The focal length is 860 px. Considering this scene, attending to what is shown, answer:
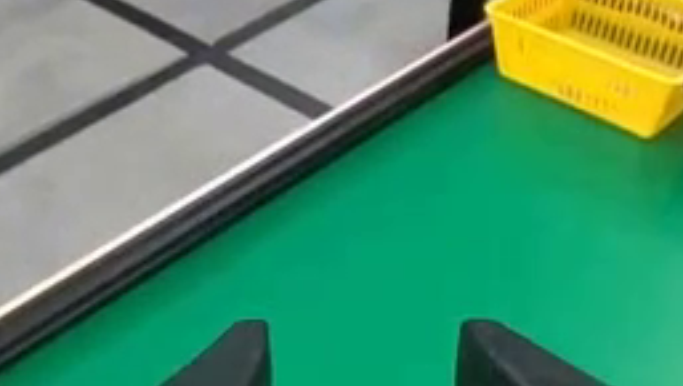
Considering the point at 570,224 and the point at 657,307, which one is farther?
the point at 570,224

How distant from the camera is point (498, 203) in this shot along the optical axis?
57.1 centimetres

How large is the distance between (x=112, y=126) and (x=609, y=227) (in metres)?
2.045

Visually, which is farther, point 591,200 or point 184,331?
point 591,200

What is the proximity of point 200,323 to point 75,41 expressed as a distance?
2.547 metres

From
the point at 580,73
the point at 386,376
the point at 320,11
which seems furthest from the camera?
the point at 320,11

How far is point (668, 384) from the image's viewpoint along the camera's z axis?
1.500ft

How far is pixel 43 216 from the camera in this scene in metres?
2.102

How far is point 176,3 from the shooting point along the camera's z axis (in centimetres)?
299.5

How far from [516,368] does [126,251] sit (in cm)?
44.8

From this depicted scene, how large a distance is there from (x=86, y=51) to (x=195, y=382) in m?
2.843

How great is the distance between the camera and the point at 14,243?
6.625 feet

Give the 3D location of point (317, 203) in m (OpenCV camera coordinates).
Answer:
(-0.017, 0.007, 0.570)

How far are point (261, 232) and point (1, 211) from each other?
1772mm

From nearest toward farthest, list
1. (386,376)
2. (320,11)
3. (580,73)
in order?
(386,376) → (580,73) → (320,11)

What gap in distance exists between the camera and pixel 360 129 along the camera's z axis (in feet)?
2.035

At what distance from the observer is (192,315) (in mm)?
492

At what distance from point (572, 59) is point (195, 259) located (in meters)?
0.305

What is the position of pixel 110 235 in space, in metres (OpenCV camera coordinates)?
(-0.557, 0.103, 2.036)

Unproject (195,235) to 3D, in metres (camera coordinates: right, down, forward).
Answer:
(-0.092, 0.027, 0.535)

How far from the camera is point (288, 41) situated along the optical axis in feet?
9.126

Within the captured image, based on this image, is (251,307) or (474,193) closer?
(251,307)

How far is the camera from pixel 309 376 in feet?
1.505
